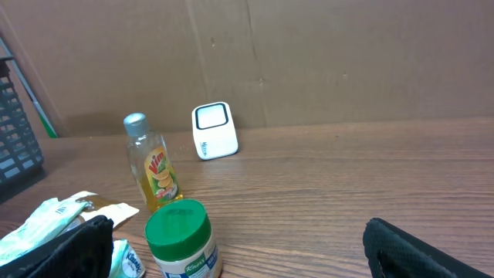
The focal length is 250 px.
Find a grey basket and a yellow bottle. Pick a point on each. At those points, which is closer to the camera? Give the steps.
Grey basket: at (21, 157), depth ≈ 55.9 cm
Yellow bottle: at (153, 172), depth ≈ 37.2 cm
Compare the depths: 37.2 < 55.9
Answer: yellow bottle
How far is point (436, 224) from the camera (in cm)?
29.8
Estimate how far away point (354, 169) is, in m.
0.423
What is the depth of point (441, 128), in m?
0.492
